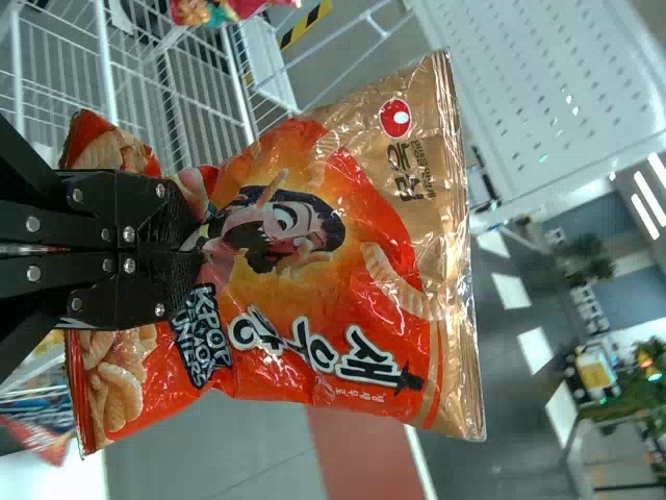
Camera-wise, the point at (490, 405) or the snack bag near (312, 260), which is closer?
the snack bag near (312, 260)

